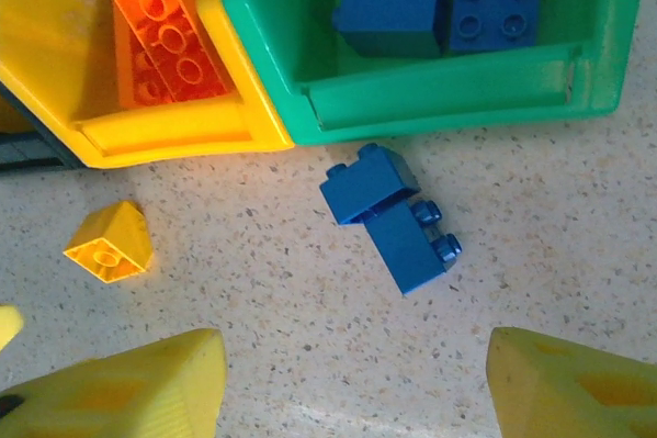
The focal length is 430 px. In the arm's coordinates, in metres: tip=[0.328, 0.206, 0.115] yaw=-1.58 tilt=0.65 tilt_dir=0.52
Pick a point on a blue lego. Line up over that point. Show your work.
Blue lego: pixel (497, 2)
Spot straight below the gripper: (438, 288)
Offset right in the picture ≈ 0.030 m
Offset up in the picture ≈ 0.111 m
Picture right, in the arm's axes = (cos(yaw), sin(yaw)) = (cos(-1.58), sin(-1.58)) = (-0.009, -1.000)
Picture up, in the arm's axes = (-sin(yaw), cos(yaw)) = (1.000, -0.009)
Move = offset right * picture right + offset up * picture up = 0.030 * (-0.009, -1.000) + 0.111 * (1.000, -0.009) = (0.111, -0.031) m
New position = tip + move = (0.328, 0.206) + (0.111, -0.031) = (0.439, 0.175) m
Distance to move = sqrt(0.111^2 + (-0.031)^2) = 0.115 m
Already lined up (within 0.02 m)? 0.115 >= 0.02, so no
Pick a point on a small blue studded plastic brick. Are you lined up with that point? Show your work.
Small blue studded plastic brick: pixel (417, 253)
Spot straight below the gripper: (438, 288)
Offset right in the picture ≈ -0.002 m
Offset up in the picture ≈ 0.017 m
Picture right, in the arm's axes = (cos(yaw), sin(yaw)) = (cos(-1.58), sin(-1.58)) = (-0.009, -1.000)
Picture up, in the arm's axes = (-sin(yaw), cos(yaw)) = (1.000, -0.009)
Move = offset right * picture right + offset up * picture up = -0.002 * (-0.009, -1.000) + 0.017 * (1.000, -0.009) = (0.017, 0.002) m
New position = tip + move = (0.328, 0.206) + (0.017, 0.002) = (0.345, 0.208) m
Distance to move = sqrt(0.017^2 + 0.002^2) = 0.017 m
Lined up (within 0.02 m)? 0.017 < 0.02, so yes
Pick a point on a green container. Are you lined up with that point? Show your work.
Green container: pixel (333, 96)
Spot straight below the gripper: (438, 288)
Offset right in the picture ≈ -0.029 m
Offset up in the picture ≈ 0.076 m
Picture right, in the arm's axes = (cos(yaw), sin(yaw)) = (cos(-1.58), sin(-1.58)) = (-0.009, -1.000)
Picture up, in the arm's axes = (-sin(yaw), cos(yaw)) = (1.000, -0.009)
Move = offset right * picture right + offset up * picture up = -0.029 * (-0.009, -1.000) + 0.076 * (1.000, -0.009) = (0.076, 0.028) m
New position = tip + move = (0.328, 0.206) + (0.076, 0.028) = (0.404, 0.234) m
Distance to move = sqrt(0.076^2 + 0.028^2) = 0.081 m
Lined up (within 0.02 m)? 0.081 >= 0.02, so no
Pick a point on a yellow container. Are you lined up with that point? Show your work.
Yellow container: pixel (56, 55)
Spot straight below the gripper: (438, 288)
Offset right in the picture ≈ -0.165 m
Offset up in the picture ≈ 0.108 m
Picture right, in the arm's axes = (cos(yaw), sin(yaw)) = (cos(-1.58), sin(-1.58)) = (-0.009, -1.000)
Picture up, in the arm's axes = (-sin(yaw), cos(yaw)) = (1.000, -0.009)
Move = offset right * picture right + offset up * picture up = -0.165 * (-0.009, -1.000) + 0.108 * (1.000, -0.009) = (0.109, 0.164) m
New position = tip + move = (0.328, 0.206) + (0.109, 0.164) = (0.437, 0.370) m
Distance to move = sqrt(0.109^2 + 0.164^2) = 0.197 m
Lined up (within 0.02 m)? 0.197 >= 0.02, so no
